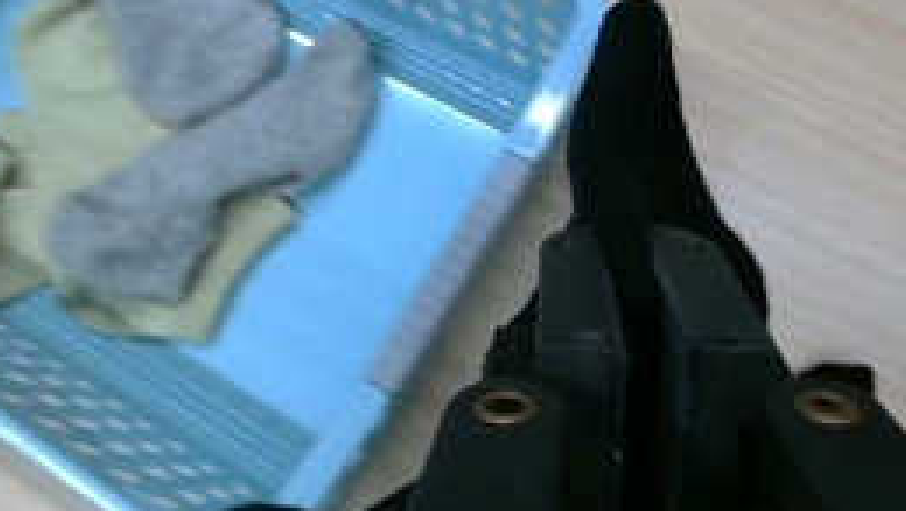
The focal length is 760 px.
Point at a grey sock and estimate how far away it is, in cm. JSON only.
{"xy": [131, 232], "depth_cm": 28.6}
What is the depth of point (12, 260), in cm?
31.2
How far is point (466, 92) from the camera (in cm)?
32.7
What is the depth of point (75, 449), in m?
0.219
